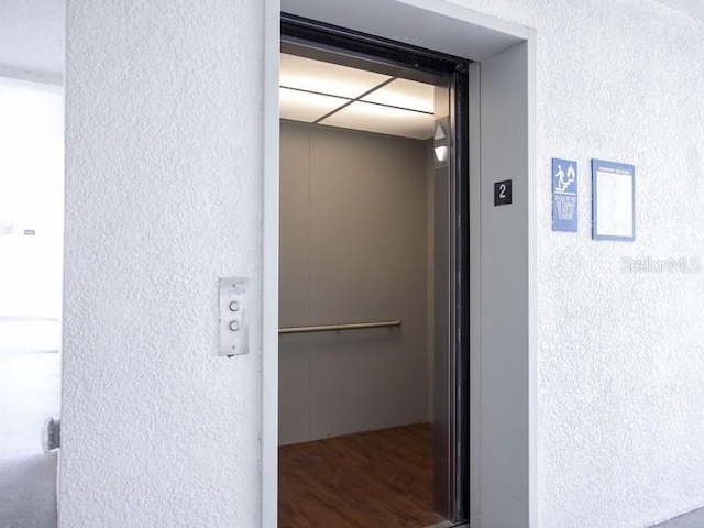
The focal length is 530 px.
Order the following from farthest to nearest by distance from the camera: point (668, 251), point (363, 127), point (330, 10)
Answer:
1. point (363, 127)
2. point (668, 251)
3. point (330, 10)

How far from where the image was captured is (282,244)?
3.85m

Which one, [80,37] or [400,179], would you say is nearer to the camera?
[80,37]

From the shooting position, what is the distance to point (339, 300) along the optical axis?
410cm

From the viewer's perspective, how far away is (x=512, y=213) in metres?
2.09

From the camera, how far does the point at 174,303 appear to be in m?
1.46

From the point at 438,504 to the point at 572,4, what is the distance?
7.51 feet

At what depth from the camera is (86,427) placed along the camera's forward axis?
1.34m

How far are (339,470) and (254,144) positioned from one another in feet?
8.09

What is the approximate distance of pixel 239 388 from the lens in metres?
1.54

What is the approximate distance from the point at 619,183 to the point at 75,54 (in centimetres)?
216

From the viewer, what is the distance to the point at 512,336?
208cm

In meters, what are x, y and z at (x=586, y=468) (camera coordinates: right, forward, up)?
(0.99, 2.23, -0.86)

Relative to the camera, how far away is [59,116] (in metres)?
1.35

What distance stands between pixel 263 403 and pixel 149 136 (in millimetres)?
819

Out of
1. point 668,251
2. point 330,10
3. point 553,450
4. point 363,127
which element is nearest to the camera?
point 330,10

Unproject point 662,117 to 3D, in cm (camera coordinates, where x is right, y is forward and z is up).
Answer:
(150, 255, 71)

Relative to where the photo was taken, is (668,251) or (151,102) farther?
(668,251)

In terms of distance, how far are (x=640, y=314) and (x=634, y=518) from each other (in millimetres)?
928

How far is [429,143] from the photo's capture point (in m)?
4.48

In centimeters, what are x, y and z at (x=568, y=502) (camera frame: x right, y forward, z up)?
(89, 217, -98)

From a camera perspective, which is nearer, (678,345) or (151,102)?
(151,102)

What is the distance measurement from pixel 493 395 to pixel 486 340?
22 centimetres
